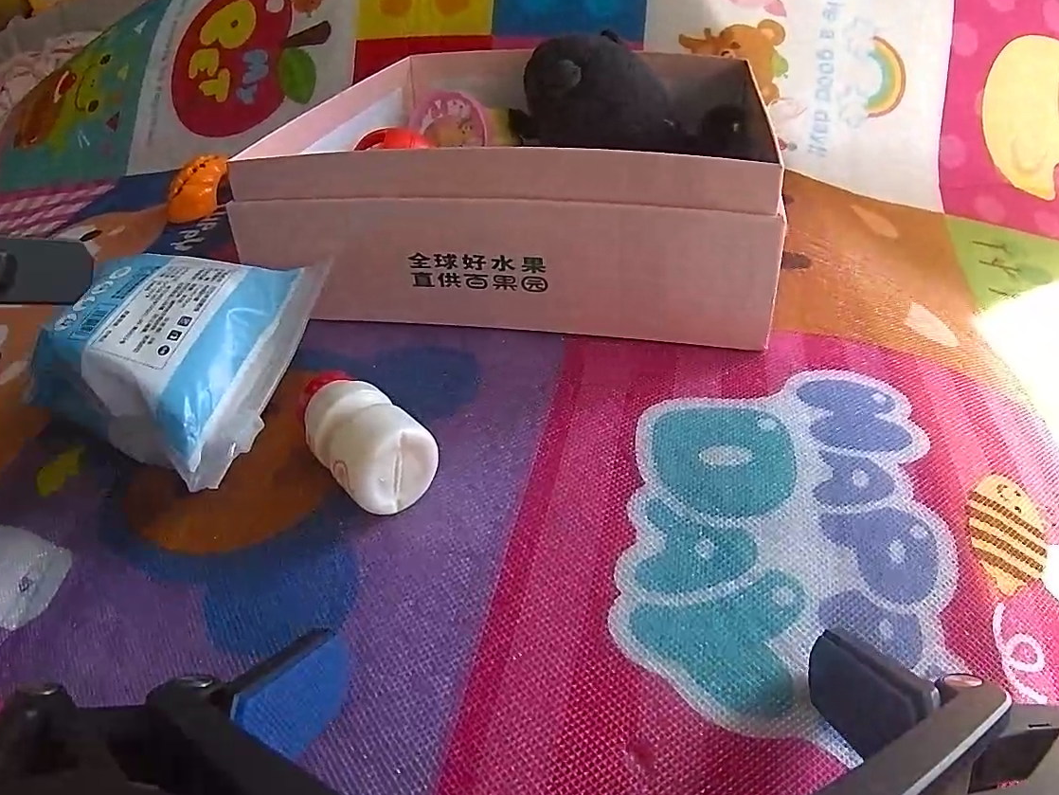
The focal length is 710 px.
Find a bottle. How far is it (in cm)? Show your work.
Position in the image: (375, 448)
Edge pixels: (331, 472), (397, 406)
Size in the image = sqrt((397 - 331)^2 + (472 - 406)^2) = 93 px
Real size ≈ 2.5 cm
Distance from the camera = focal length * real size / size in the image = 710 * 2.5 / 93 = 19.1 cm
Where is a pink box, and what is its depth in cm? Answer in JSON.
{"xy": [528, 239], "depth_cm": 22.0}
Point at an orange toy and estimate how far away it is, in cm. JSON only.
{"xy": [196, 187], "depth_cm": 34.2}
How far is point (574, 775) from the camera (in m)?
0.132
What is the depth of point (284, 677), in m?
0.102
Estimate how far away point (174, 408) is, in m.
0.166
